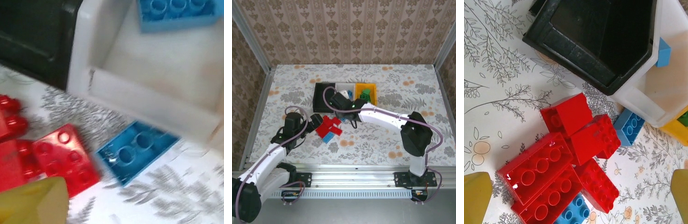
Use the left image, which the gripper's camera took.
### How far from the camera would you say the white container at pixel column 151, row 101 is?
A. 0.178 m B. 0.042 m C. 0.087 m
A

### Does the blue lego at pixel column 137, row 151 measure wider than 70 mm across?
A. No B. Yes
A

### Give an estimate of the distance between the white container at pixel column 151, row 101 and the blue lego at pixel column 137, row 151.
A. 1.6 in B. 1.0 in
A

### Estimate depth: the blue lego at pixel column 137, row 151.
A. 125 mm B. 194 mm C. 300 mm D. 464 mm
B

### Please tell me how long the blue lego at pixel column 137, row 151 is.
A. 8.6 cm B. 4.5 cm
B

